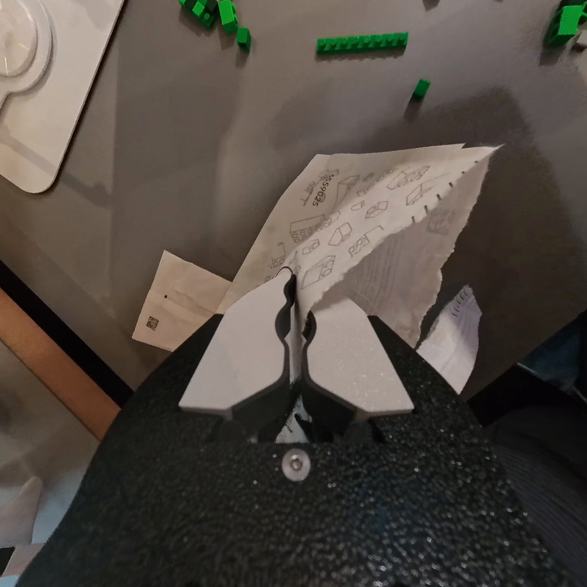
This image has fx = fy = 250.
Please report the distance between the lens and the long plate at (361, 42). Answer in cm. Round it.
18 cm.
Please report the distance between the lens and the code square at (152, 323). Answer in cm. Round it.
23 cm.
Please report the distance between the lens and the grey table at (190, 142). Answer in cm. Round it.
21 cm.
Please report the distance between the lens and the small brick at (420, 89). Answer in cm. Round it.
17 cm.
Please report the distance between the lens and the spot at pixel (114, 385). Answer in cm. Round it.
26 cm.
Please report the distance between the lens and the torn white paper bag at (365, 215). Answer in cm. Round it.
10 cm.
